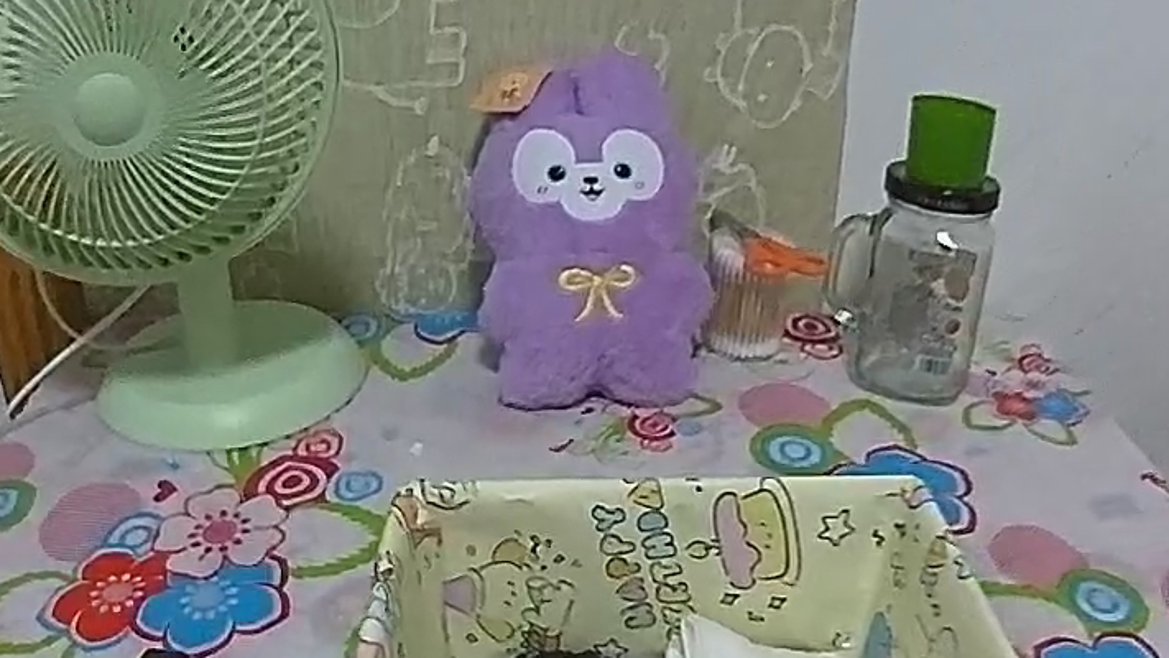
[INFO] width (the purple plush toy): 126 mm
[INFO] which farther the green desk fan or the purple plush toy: the purple plush toy
